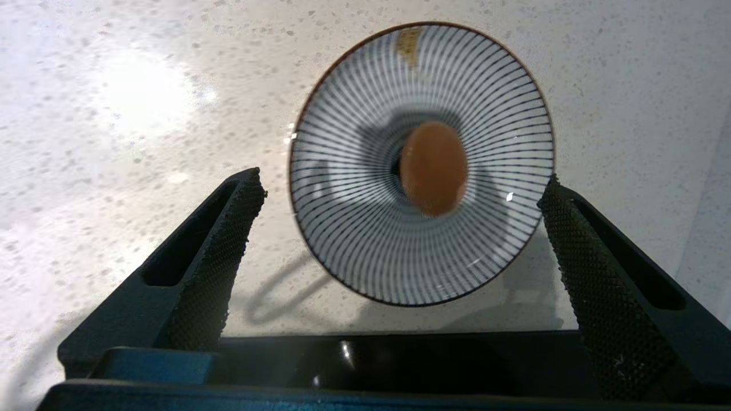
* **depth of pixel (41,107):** 19.4 centimeters.
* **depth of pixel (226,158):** 21.8 centimeters.
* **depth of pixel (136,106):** 20.3 centimeters.
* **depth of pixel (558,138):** 26.1 centimeters.
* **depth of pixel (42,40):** 18.9 centimeters.
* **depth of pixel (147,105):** 20.4 centimeters.
